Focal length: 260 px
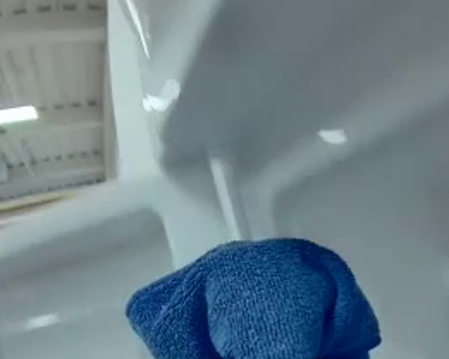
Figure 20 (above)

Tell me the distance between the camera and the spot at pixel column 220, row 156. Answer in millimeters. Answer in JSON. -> {"estimate_mm": 131}
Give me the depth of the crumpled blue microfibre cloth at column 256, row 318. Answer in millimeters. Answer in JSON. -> {"estimate_mm": 81}
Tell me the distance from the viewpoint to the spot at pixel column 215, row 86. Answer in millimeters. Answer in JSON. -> {"estimate_mm": 97}
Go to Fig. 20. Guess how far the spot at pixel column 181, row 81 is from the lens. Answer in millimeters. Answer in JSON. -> {"estimate_mm": 95}
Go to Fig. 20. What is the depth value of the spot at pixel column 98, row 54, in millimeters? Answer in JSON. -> {"estimate_mm": 3014}
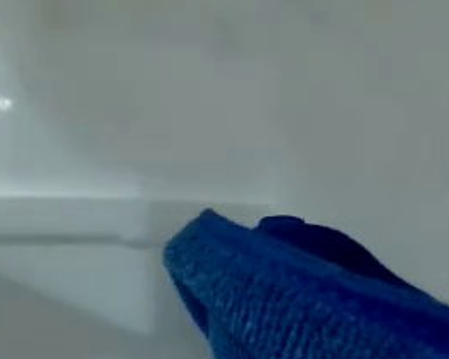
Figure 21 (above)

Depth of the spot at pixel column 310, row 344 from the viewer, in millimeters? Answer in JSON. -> {"estimate_mm": 54}
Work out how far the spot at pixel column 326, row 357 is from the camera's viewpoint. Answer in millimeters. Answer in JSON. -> {"estimate_mm": 51}
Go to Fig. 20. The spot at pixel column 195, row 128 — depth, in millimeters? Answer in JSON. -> {"estimate_mm": 119}
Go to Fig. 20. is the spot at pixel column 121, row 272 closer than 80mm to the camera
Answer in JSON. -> {"estimate": false}
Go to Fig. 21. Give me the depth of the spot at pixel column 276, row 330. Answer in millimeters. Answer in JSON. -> {"estimate_mm": 60}
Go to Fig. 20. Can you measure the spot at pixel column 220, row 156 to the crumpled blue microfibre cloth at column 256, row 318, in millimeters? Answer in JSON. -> {"estimate_mm": 78}
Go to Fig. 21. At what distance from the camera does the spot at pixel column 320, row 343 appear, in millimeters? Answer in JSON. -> {"estimate_mm": 53}
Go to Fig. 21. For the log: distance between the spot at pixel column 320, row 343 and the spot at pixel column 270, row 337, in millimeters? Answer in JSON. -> {"estimate_mm": 14}
